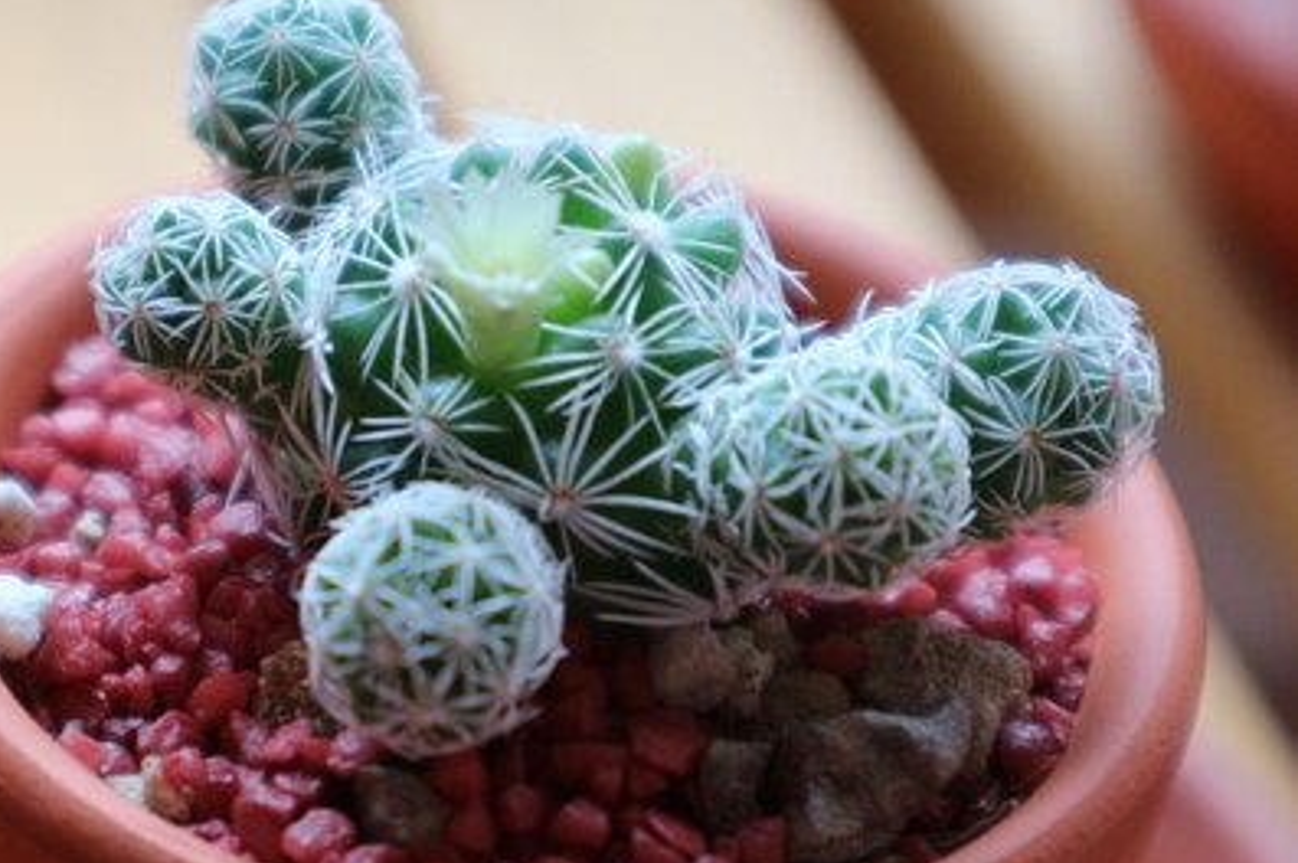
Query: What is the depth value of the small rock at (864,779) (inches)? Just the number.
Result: 8.7
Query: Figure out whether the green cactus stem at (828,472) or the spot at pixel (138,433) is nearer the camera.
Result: green cactus stem at (828,472)
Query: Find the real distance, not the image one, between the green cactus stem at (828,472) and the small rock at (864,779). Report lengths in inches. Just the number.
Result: 0.8
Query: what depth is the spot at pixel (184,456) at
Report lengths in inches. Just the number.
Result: 9.7
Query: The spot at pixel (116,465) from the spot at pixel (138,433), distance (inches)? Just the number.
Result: 0.1
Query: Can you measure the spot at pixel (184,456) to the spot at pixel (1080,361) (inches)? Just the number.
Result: 2.2
